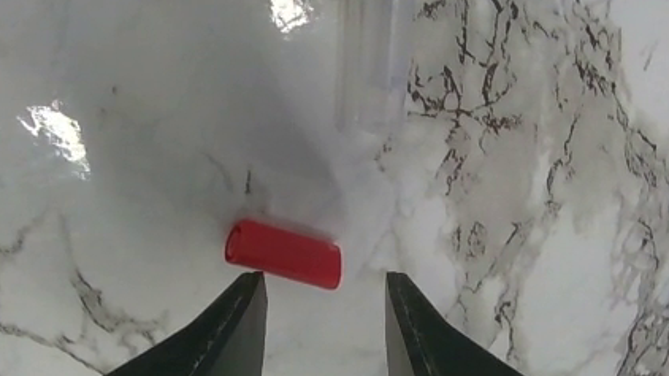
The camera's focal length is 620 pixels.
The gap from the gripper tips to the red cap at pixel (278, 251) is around 2.0 cm.
